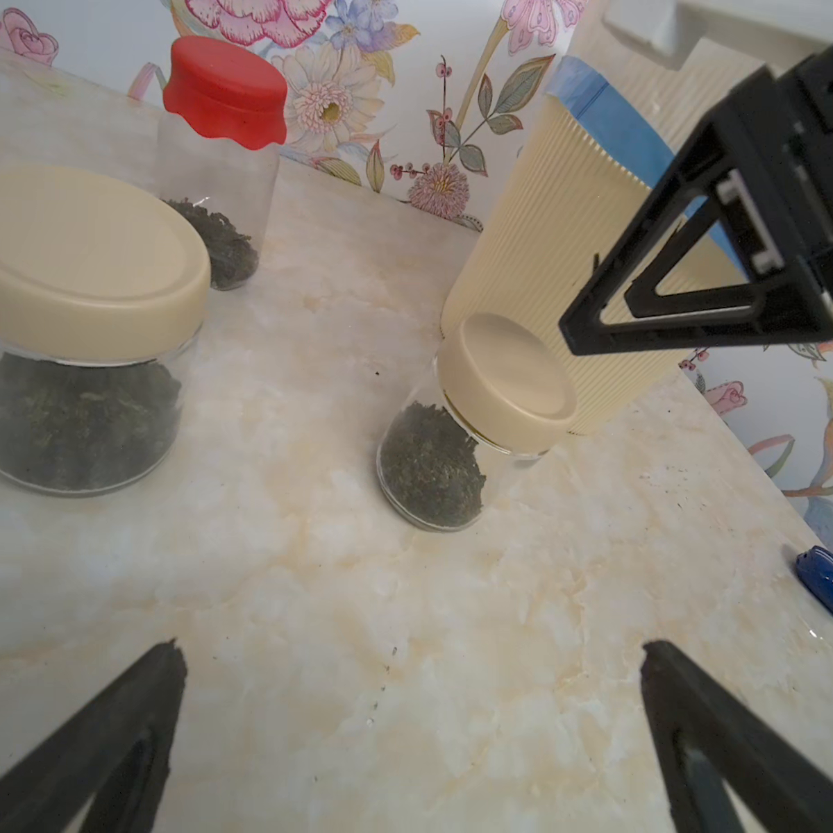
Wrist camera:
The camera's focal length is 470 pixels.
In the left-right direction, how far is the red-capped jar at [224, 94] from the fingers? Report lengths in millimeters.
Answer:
106 millimeters to the left.
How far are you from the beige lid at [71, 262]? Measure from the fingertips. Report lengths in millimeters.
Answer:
Roughly 161 millimeters.
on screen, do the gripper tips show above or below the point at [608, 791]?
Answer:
Above.
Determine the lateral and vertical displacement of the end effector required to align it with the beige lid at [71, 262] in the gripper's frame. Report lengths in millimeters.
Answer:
114 millimeters to the left, 58 millimeters up.
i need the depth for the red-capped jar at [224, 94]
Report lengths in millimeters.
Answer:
Roughly 261 millimeters.
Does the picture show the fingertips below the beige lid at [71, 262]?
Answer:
Yes.
